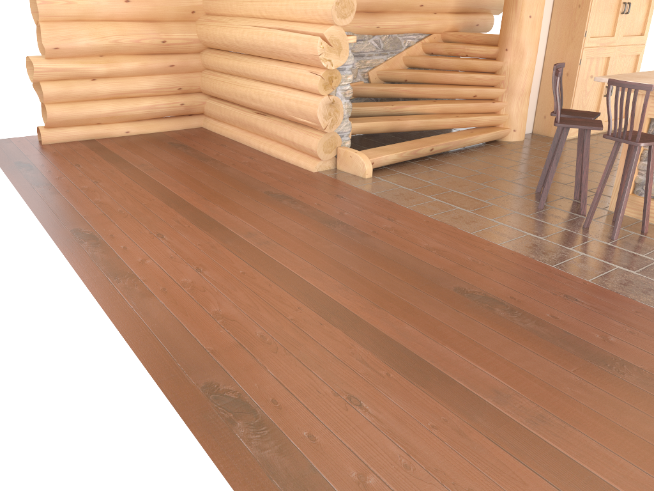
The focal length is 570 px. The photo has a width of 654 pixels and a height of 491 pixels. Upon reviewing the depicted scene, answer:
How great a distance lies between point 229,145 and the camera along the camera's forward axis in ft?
25.8

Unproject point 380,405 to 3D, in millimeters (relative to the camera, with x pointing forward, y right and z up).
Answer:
(2868, 270, -807)

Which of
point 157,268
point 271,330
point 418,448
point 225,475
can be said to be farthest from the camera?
point 157,268

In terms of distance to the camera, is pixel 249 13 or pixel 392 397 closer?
pixel 392 397

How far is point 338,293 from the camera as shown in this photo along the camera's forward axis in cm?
396

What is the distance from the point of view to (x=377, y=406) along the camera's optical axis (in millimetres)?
2855

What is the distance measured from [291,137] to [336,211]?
189cm

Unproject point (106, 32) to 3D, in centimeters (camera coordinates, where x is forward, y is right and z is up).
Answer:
(764, -297, 287)

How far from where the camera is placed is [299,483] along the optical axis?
7.85ft

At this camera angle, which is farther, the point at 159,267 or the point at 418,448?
the point at 159,267

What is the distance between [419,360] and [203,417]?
1.23 m

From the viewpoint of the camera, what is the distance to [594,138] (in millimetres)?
8702

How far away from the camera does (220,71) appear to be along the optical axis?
27.1 ft

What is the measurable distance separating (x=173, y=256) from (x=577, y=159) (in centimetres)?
415

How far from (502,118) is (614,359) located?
5.62 m

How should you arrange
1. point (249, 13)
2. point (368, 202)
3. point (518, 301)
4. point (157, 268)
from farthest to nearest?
point (249, 13)
point (368, 202)
point (157, 268)
point (518, 301)

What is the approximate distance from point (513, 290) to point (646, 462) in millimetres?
1637

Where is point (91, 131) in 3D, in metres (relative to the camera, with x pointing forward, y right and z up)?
(7.99, -3.32, 1.61)

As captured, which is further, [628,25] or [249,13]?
[628,25]

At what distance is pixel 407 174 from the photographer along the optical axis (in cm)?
671

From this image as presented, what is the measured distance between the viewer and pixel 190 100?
867 cm

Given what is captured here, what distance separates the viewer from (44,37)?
7.23 metres

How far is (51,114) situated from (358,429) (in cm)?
675
